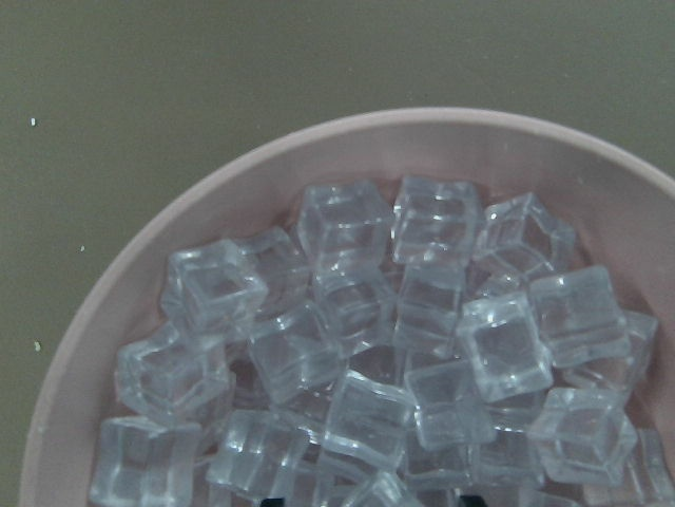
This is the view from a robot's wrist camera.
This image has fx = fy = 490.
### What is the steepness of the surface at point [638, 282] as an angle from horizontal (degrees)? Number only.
65

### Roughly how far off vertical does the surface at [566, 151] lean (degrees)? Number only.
12

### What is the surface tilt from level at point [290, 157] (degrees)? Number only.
77

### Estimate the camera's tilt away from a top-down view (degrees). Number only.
2

